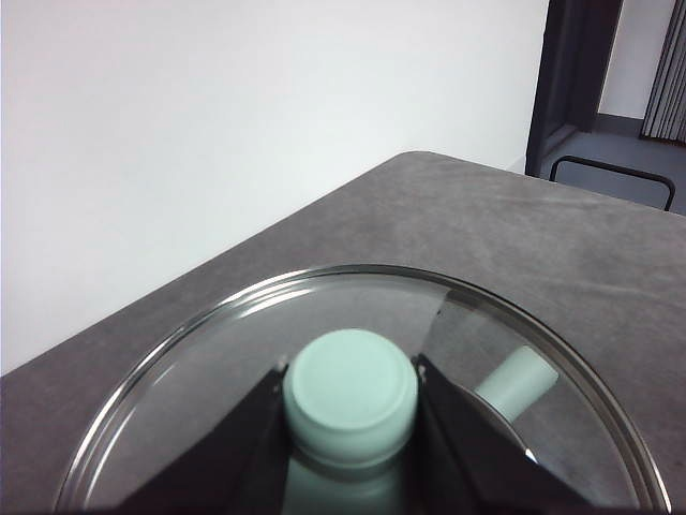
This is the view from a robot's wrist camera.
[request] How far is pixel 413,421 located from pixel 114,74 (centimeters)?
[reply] 49.4 centimetres
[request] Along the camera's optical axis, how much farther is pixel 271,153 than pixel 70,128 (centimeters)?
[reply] 20.4 centimetres
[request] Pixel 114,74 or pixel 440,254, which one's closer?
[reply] pixel 114,74
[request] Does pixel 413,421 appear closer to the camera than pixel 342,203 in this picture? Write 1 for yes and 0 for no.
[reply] 1
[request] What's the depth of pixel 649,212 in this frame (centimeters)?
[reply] 70.2 centimetres
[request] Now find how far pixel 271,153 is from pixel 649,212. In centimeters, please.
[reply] 54.3 centimetres
